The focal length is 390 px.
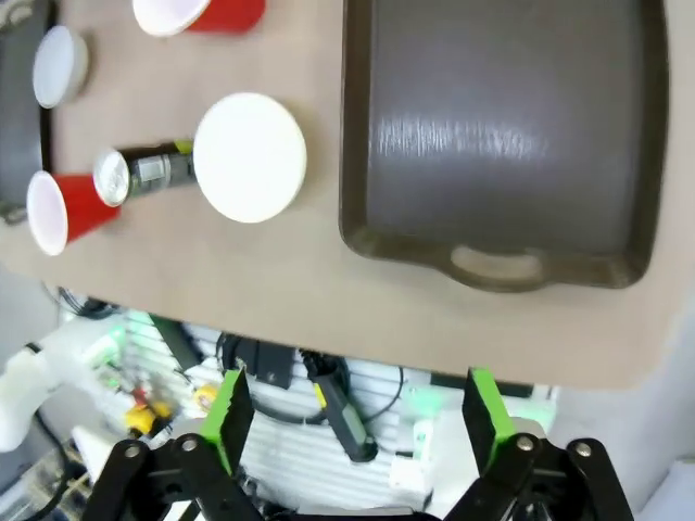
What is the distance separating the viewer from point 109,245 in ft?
1.601

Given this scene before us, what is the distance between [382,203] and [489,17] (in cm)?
19.8

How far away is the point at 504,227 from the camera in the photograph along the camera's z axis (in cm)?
33.4

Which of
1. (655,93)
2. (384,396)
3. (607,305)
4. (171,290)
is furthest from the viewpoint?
(384,396)

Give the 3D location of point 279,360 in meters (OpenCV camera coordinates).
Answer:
(-0.120, 0.149, 0.622)

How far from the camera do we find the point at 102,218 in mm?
426

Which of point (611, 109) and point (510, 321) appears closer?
point (611, 109)

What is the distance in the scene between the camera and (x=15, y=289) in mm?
1481

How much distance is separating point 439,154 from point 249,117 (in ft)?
0.562

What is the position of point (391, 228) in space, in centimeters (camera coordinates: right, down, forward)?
(3.6, -3.8, 36.6)

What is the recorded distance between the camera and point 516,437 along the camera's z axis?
104 mm

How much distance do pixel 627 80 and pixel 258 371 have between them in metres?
0.650

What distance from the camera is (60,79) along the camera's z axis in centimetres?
37.8

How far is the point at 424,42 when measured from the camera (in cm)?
30.0

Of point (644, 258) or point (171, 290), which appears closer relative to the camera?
point (644, 258)

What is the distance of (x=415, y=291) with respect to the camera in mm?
381

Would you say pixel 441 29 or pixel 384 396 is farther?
pixel 384 396

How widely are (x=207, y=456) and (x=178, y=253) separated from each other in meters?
0.400

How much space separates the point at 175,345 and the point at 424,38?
65.4cm

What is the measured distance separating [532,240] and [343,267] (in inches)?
7.26

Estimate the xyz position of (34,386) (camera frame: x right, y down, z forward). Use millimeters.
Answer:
(-604, 223, 546)

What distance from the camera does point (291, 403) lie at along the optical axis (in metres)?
0.662

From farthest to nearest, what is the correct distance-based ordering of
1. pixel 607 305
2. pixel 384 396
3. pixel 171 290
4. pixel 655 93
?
pixel 384 396
pixel 171 290
pixel 607 305
pixel 655 93
